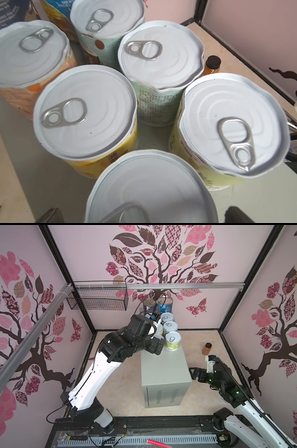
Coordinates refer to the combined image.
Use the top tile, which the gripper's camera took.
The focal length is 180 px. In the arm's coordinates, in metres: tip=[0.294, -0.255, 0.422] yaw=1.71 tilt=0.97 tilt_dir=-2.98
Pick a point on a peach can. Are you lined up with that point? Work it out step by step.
Peach can: at (22, 56)
Spot straight below the gripper: (139, 220)
Offset right in the picture ≈ -0.101 m
Offset up in the picture ≈ 0.118 m
Picture right, in the arm's axes = (cos(yaw), sin(yaw)) = (cos(1.71), sin(1.71)) = (-0.139, 0.990)
Picture up, in the arm's axes = (-sin(yaw), cos(yaw)) = (-0.990, -0.139)
Move = offset right * picture right + offset up * picture up = -0.101 * (-0.139, 0.990) + 0.118 * (-0.990, -0.139) = (-0.103, -0.116) m
New position = tip + move = (0.294, -0.255) + (-0.103, -0.116) = (0.191, -0.371) m
Distance to move = sqrt((-0.103)^2 + (-0.116)^2) = 0.155 m
Lined up (within 0.02 m)? 0.155 >= 0.02, so no
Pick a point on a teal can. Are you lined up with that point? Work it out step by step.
Teal can: at (106, 9)
Spot straight below the gripper: (139, 220)
Offset right in the picture ≈ -0.031 m
Offset up in the picture ≈ 0.174 m
Picture right, in the arm's axes = (cos(yaw), sin(yaw)) = (cos(1.71), sin(1.71)) = (-0.139, 0.990)
Picture up, in the arm's axes = (-sin(yaw), cos(yaw)) = (-0.990, -0.139)
Move = offset right * picture right + offset up * picture up = -0.031 * (-0.139, 0.990) + 0.174 * (-0.990, -0.139) = (-0.168, -0.055) m
New position = tip + move = (0.294, -0.255) + (-0.168, -0.055) = (0.126, -0.310) m
Distance to move = sqrt((-0.168)^2 + (-0.055)^2) = 0.177 m
Lined up (within 0.02 m)? 0.177 >= 0.02, so no
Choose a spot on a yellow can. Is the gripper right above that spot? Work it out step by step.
Yellow can: at (84, 114)
Spot straight below the gripper: (139, 220)
Offset right in the picture ≈ -0.039 m
Offset up in the picture ≈ 0.064 m
Picture right, in the arm's axes = (cos(yaw), sin(yaw)) = (cos(1.71), sin(1.71)) = (-0.139, 0.990)
Picture up, in the arm's axes = (-sin(yaw), cos(yaw)) = (-0.990, -0.139)
Move = offset right * picture right + offset up * picture up = -0.039 * (-0.139, 0.990) + 0.064 * (-0.990, -0.139) = (-0.058, -0.048) m
New position = tip + move = (0.294, -0.255) + (-0.058, -0.048) = (0.236, -0.303) m
Distance to move = sqrt((-0.058)^2 + (-0.048)^2) = 0.075 m
Lined up (within 0.02 m)? 0.075 >= 0.02, so no
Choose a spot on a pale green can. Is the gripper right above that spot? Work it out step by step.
Pale green can: at (159, 53)
Spot straight below the gripper: (139, 220)
Offset right in the picture ≈ 0.017 m
Offset up in the picture ≈ 0.116 m
Picture right, in the arm's axes = (cos(yaw), sin(yaw)) = (cos(1.71), sin(1.71)) = (-0.139, 0.990)
Picture up, in the arm's axes = (-sin(yaw), cos(yaw)) = (-0.990, -0.139)
Move = offset right * picture right + offset up * picture up = 0.017 * (-0.139, 0.990) + 0.116 * (-0.990, -0.139) = (-0.117, 0.001) m
New position = tip + move = (0.294, -0.255) + (-0.117, 0.001) = (0.177, -0.254) m
Distance to move = sqrt((-0.117)^2 + 0.001^2) = 0.117 m
Lined up (within 0.02 m)? 0.117 >= 0.02, so no
